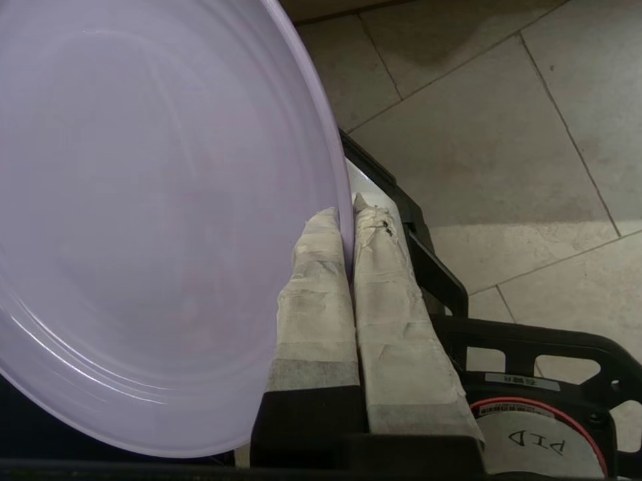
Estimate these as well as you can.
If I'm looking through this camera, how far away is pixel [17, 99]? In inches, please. 6.6 inches
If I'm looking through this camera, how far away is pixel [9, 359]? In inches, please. 7.5 inches
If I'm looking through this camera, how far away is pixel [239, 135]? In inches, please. 5.8 inches
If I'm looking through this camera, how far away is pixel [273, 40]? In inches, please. 5.0 inches
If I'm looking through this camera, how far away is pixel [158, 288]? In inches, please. 7.3 inches
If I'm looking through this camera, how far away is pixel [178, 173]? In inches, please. 6.4 inches
